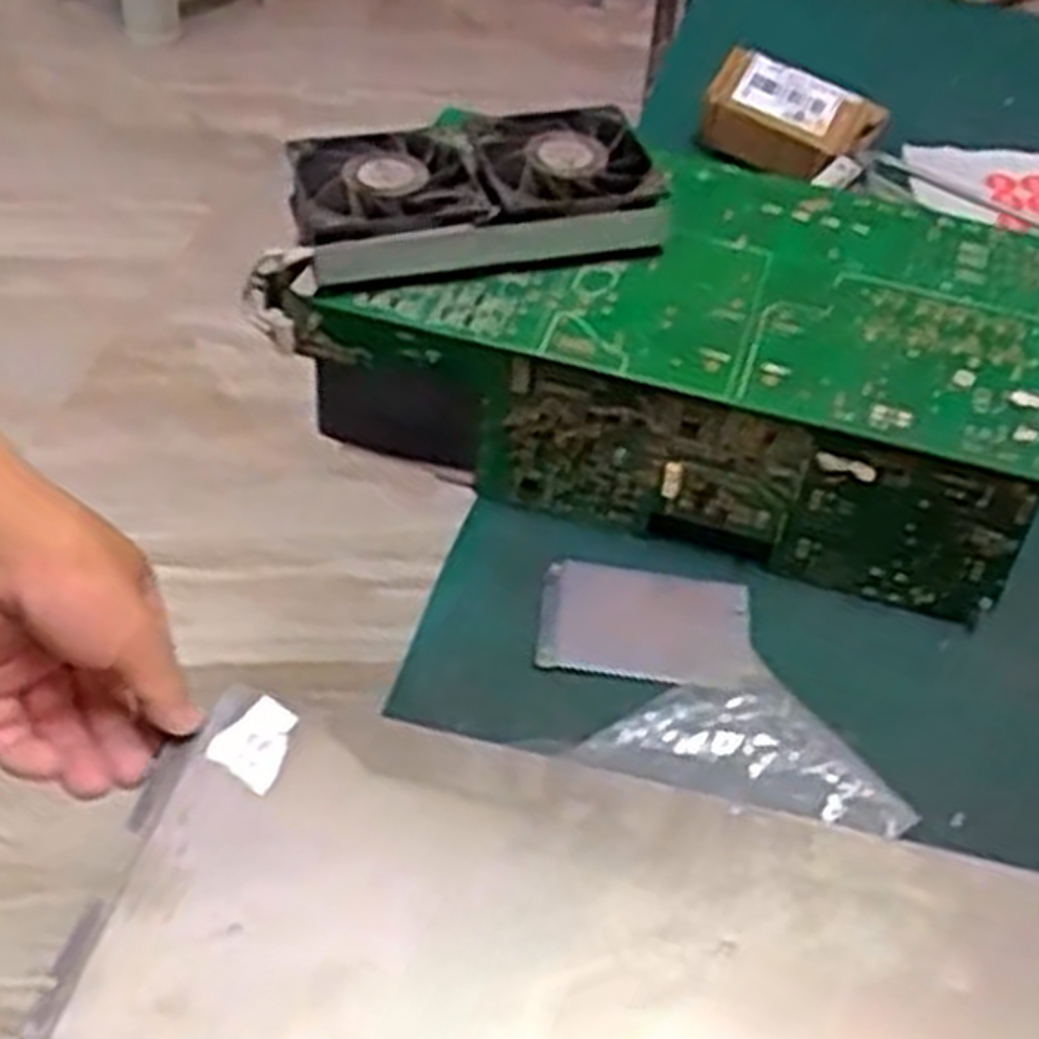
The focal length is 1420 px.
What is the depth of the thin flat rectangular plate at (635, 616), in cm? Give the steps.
Endpoints: (537, 637), (763, 670)
True span ≈ 11.9 cm
Span in pixels = sqrt((763 - 537)^2 + (670 - 637)^2) = 228 px
Distance = focal length * true span / span in pixels = 1420 * 11.9 / 228 = 74.1 cm
